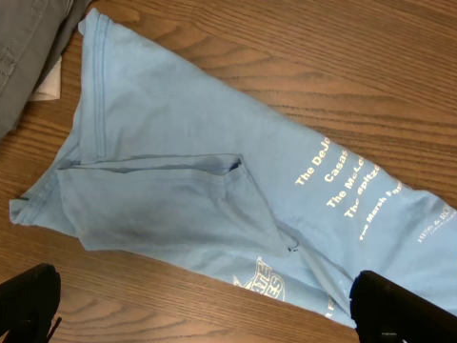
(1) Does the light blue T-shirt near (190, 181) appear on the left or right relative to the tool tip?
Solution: left
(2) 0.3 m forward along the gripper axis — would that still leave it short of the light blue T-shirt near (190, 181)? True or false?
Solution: false
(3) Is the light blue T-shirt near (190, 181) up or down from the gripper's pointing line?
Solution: down
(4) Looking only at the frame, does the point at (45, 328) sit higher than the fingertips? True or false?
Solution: false
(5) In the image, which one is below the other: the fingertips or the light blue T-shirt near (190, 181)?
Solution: the fingertips
